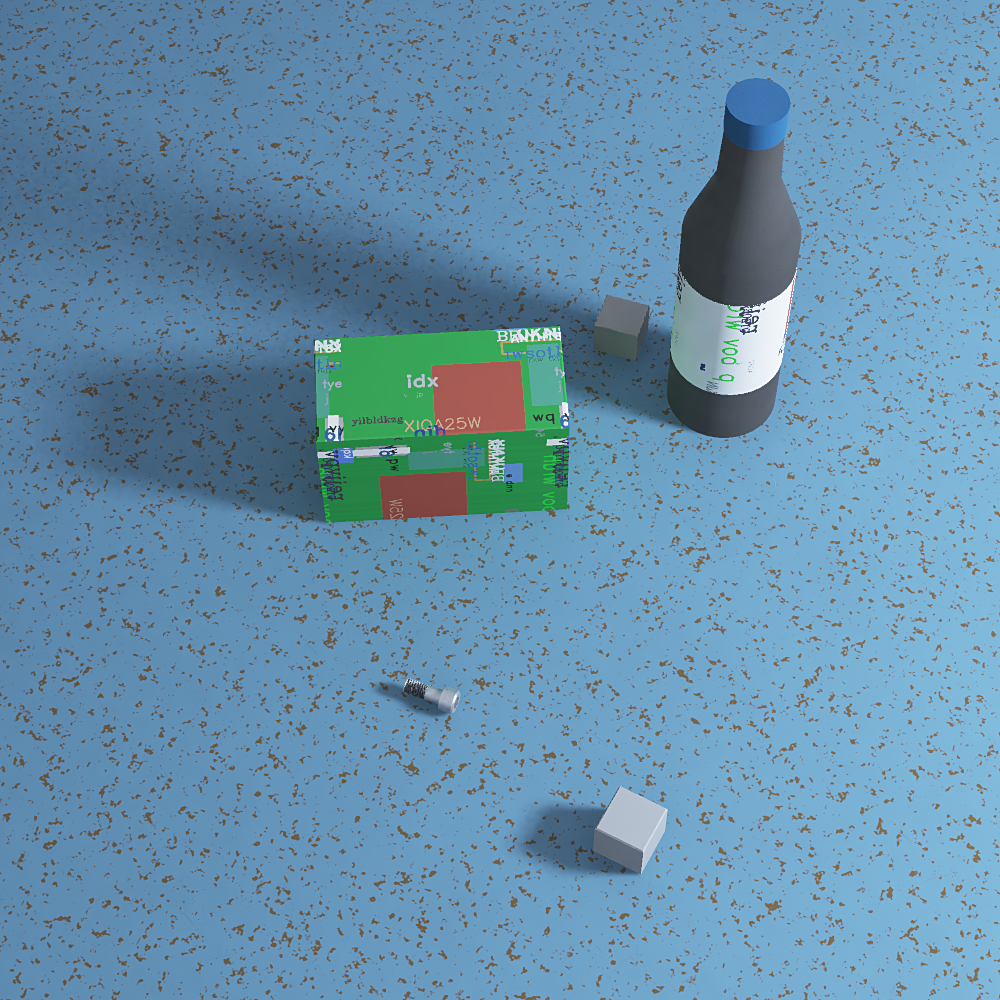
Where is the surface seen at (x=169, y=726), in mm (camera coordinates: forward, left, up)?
(1143, 166, -114)

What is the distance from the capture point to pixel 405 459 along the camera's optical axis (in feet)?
3.82

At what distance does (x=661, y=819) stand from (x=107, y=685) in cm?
29.1

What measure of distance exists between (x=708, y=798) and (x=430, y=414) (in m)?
0.24

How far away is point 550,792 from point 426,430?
192 mm

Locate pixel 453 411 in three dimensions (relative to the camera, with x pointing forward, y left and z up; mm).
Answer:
(1155, 24, 45)

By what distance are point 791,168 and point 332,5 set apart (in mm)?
309

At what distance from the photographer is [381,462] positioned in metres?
1.17

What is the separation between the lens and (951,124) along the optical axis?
4.474 feet

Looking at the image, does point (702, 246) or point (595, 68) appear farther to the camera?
point (595, 68)

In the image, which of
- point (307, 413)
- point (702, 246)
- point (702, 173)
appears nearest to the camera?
point (702, 246)

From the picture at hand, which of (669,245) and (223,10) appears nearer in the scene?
(669,245)

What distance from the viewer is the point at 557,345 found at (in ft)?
3.87

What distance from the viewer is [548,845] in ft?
3.63

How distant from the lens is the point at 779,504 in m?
1.22

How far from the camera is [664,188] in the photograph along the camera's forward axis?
133.7 cm

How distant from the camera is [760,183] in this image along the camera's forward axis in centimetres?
108.8
